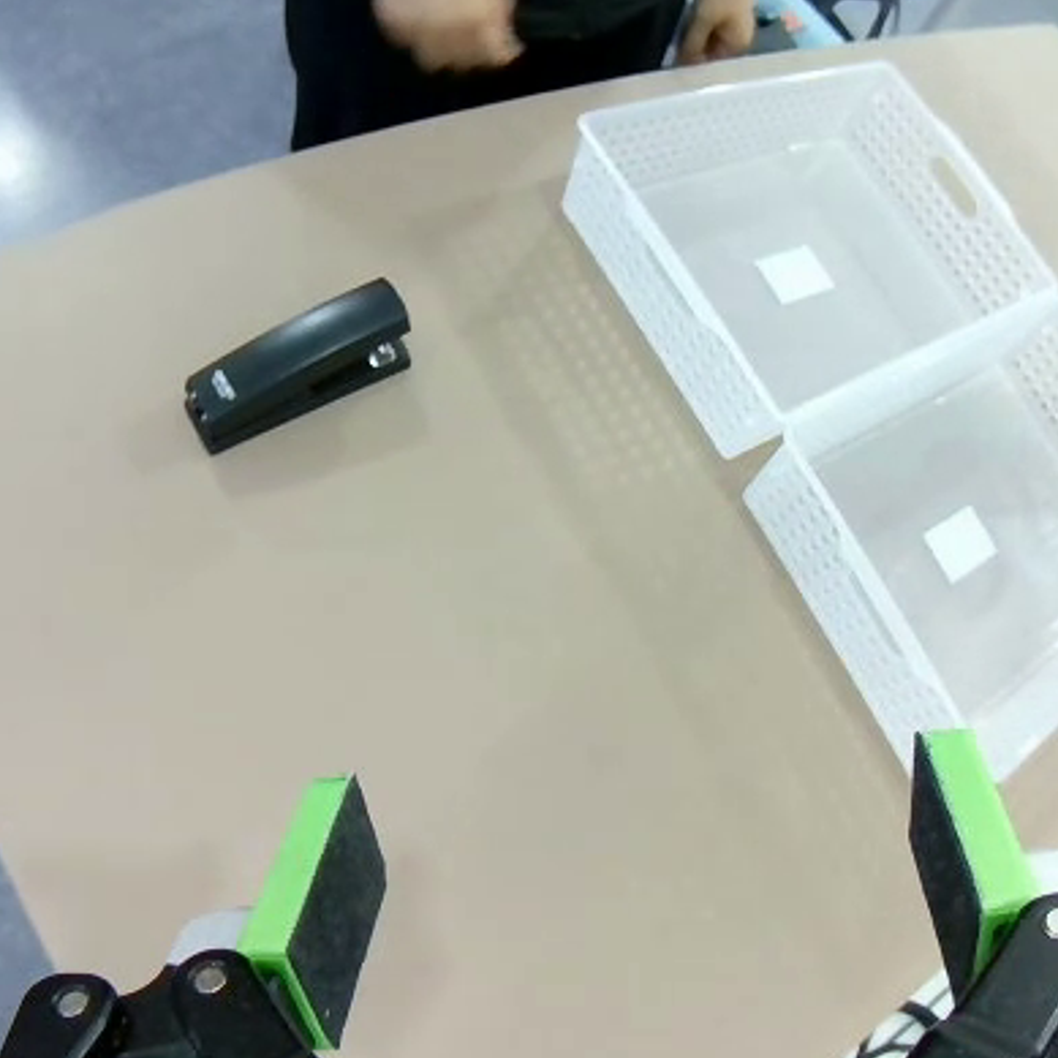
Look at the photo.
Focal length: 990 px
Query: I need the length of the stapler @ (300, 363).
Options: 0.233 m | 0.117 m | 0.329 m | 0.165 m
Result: 0.117 m
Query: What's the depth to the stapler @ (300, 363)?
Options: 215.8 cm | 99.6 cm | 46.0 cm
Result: 46.0 cm
